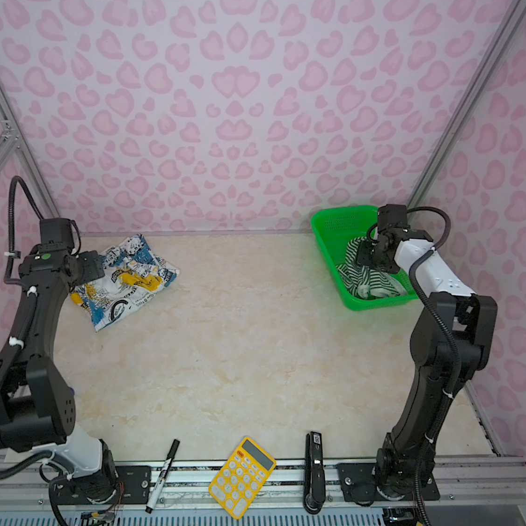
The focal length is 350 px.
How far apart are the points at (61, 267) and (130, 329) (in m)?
0.448
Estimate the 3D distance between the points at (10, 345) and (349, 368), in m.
0.794
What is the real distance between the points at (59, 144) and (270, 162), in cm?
61.7
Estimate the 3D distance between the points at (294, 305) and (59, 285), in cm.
68.8
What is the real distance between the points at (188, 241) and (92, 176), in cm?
36.9
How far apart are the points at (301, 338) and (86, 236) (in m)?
0.814
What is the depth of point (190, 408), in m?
0.858
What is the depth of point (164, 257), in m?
1.160
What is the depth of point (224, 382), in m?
0.900
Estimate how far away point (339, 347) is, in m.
0.958
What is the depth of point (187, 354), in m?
0.950
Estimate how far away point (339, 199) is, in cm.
116.9
